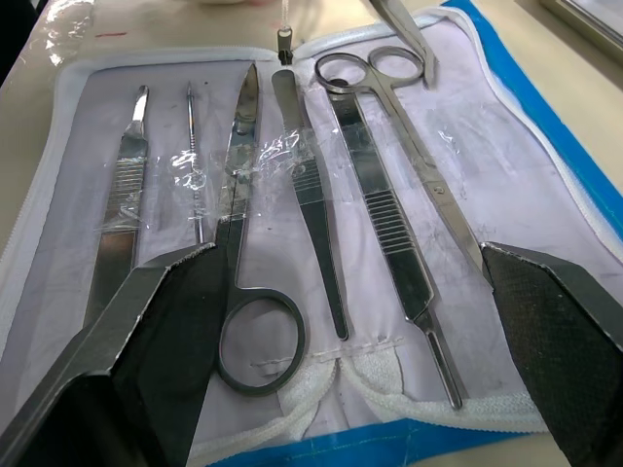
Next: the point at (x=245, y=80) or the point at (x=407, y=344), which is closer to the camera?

The point at (x=407, y=344), it seems.

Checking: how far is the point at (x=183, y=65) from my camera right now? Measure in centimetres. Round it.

Somewhere near 16cm.

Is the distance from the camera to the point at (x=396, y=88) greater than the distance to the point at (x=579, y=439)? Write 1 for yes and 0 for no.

1

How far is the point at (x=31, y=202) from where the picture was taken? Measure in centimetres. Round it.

12cm, roughly.

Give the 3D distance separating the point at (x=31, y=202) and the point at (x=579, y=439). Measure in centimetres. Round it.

15cm

